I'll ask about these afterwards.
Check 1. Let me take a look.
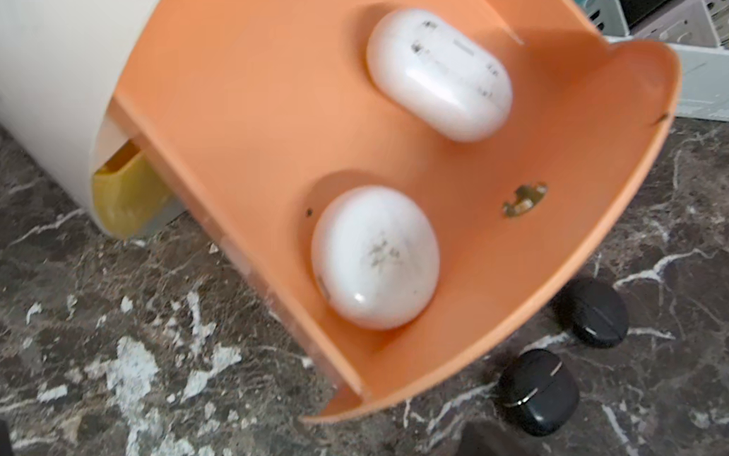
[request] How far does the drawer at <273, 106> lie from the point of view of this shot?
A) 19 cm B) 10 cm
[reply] A)
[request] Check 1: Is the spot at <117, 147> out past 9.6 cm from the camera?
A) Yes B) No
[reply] A)
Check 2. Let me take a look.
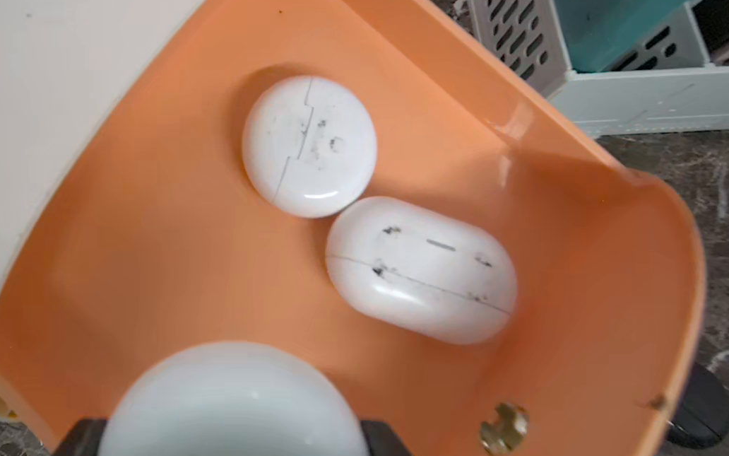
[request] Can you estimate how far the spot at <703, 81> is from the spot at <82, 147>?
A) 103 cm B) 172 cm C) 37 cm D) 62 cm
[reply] C)
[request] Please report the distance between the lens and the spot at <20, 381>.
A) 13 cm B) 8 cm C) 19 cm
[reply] A)
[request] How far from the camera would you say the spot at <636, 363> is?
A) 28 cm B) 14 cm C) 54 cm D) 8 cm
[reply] B)
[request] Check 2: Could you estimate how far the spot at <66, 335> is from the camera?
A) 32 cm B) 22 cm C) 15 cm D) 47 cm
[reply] C)
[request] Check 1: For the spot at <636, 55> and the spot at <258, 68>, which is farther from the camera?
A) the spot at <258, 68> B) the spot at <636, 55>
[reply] B)
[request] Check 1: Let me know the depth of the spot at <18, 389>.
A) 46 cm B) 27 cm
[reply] B)
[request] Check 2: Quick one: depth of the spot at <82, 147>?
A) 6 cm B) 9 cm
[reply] B)
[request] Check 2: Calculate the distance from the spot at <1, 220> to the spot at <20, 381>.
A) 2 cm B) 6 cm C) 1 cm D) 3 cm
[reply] B)
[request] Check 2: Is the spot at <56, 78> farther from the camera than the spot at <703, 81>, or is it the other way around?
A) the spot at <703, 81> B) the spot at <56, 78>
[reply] A)
